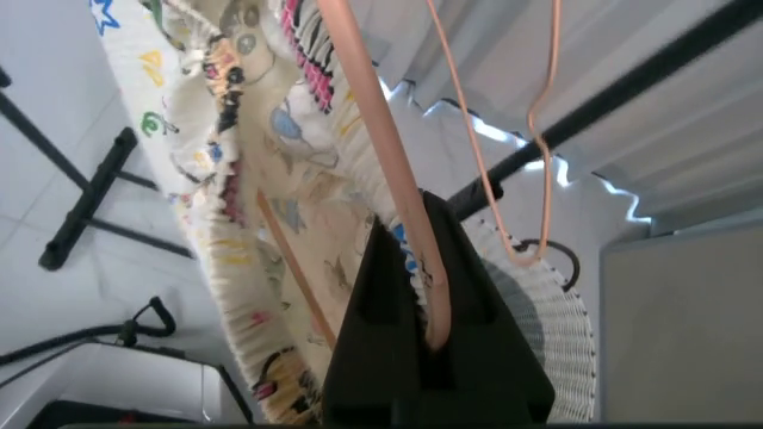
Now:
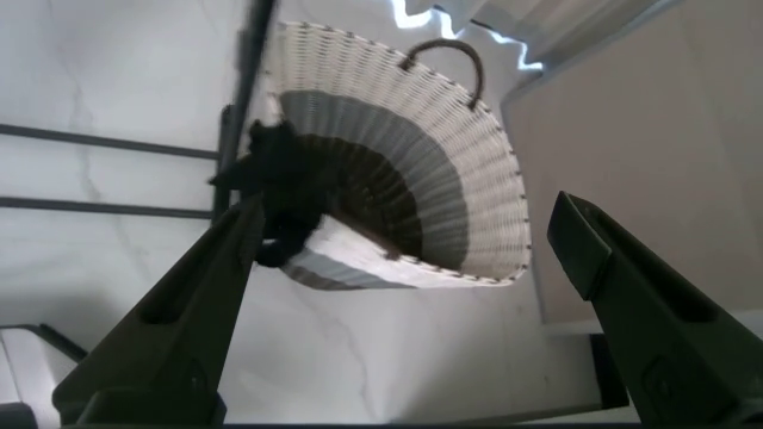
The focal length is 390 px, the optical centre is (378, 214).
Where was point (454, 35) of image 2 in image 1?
[568, 183]
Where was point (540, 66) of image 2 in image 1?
[650, 220]
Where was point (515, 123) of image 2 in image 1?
[611, 273]
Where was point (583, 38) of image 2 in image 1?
[697, 209]
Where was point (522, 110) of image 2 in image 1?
[620, 263]
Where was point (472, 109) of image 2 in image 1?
[565, 291]
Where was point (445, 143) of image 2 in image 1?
[537, 303]
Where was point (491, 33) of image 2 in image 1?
[604, 183]
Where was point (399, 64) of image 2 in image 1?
[514, 247]
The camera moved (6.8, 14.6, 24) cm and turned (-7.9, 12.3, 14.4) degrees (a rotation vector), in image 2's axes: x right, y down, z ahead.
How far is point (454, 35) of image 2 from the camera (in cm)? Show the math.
In image 1: (568, 183)
Lens distortion: small
Corrected for the turn = (568, 183) rotated by (7.9, -12.3, -14.4) degrees = (458, 98)
Shift in y = 98 - 35 = 63 px
Pixels from centre = 98 - 214 = -116 px
Depth = (focal length * move down - pixels from centre * move ahead) / shift = (390 * 14.6 - (-116) * 24) / 63 = (5694 - (-2784)) / 63 = 8478 / 63 = 134.6 cm
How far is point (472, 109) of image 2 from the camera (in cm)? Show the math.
In image 1: (565, 291)
Lens distortion: small
Corrected for the turn = (565, 291) rotated by (7.9, -12.3, -14.4) degrees = (475, 198)
Shift in y = 198 - 109 = 89 px
Pixels from centre = 198 - 214 = -16 px
Depth = (focal length * move down - pixels from centre * move ahead) / shift = (390 * 14.6 - (-16) * 24) / 89 = (5694 - (-384)) / 89 = 6078 / 89 = 68.3 cm
